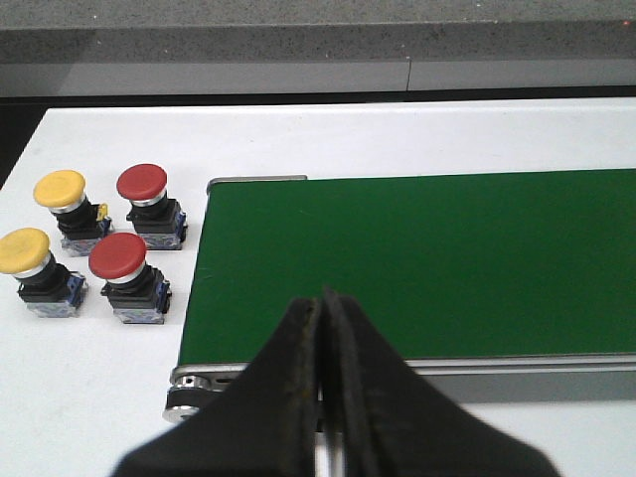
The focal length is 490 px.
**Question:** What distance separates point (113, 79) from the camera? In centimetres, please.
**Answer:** 54.3

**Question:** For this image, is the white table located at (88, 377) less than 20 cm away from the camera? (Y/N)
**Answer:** N

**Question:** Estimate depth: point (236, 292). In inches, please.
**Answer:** 12.6

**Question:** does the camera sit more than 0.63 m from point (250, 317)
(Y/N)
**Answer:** N

